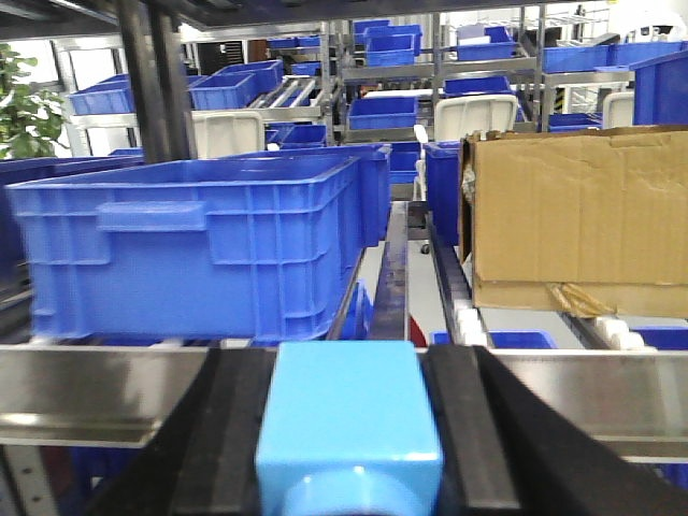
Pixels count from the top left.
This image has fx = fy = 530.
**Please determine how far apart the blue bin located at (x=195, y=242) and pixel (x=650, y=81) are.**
About 1.012 metres

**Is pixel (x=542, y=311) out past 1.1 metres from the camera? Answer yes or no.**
No

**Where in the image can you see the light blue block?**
(x=349, y=425)

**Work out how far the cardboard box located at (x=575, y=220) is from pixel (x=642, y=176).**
About 0.073 metres

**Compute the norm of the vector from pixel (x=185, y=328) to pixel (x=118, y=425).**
About 0.109 metres

